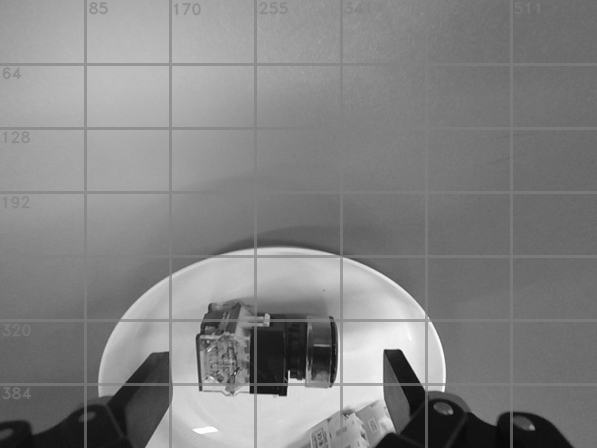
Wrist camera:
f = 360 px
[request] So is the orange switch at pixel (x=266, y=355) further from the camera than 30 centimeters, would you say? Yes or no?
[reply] No.
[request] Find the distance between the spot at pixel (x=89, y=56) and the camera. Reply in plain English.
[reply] The spot at pixel (x=89, y=56) sits about 14.6 centimeters away.
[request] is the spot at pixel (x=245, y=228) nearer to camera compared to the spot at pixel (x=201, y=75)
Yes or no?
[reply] No.
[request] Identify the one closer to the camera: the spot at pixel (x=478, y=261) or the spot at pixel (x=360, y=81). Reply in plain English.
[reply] The spot at pixel (x=360, y=81) is nearer.
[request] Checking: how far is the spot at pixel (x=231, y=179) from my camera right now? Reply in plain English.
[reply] Approximately 16.8 centimeters.
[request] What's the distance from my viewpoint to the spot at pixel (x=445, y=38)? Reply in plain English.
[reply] Maybe 15.2 centimeters.
